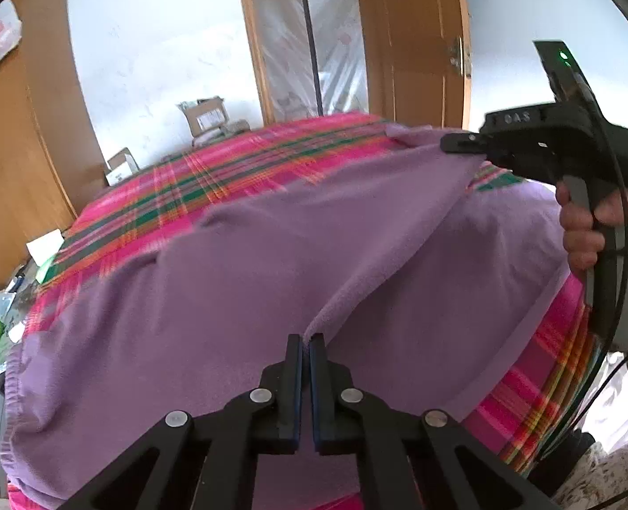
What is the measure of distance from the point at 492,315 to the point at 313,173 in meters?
0.292

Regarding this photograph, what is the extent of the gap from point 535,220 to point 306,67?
5.936 ft

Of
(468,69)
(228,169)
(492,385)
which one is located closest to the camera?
(492,385)

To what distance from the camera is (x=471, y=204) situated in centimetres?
25.2

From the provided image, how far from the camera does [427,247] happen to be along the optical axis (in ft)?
0.675

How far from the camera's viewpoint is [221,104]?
45.84 inches

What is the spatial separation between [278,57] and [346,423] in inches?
74.96

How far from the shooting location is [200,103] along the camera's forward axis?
1.146 m

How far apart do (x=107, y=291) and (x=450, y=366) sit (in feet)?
0.888

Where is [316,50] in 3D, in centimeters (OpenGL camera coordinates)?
(3.1, 137.9, -146.2)

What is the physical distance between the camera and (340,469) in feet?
0.334

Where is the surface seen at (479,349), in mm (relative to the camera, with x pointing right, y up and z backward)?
(104, -57, -140)

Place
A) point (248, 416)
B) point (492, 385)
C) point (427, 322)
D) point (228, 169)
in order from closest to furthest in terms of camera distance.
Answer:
point (248, 416) < point (492, 385) < point (427, 322) < point (228, 169)

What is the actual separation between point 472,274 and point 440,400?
4.07 inches

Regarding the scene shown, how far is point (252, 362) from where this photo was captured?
0.455 feet

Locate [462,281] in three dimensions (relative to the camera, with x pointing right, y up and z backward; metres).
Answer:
(0.110, -0.019, -0.180)

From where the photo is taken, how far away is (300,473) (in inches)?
4.00

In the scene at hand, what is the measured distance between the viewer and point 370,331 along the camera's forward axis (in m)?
0.159

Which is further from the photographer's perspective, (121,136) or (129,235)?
(121,136)

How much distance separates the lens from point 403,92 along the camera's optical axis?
1.313m

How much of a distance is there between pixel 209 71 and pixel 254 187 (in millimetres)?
1243

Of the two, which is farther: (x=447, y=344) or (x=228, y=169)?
(x=228, y=169)

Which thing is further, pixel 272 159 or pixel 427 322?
pixel 272 159
